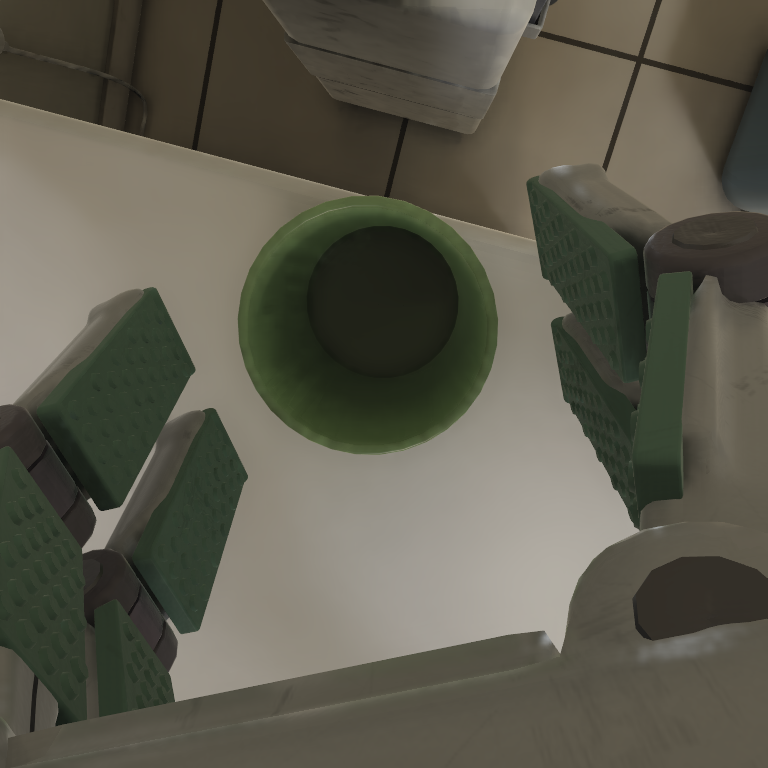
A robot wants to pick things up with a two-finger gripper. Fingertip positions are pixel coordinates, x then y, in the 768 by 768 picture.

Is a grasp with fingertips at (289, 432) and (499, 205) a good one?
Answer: Yes

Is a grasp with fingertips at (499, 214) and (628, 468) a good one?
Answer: No

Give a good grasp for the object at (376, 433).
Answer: [[254, 235], [500, 377]]

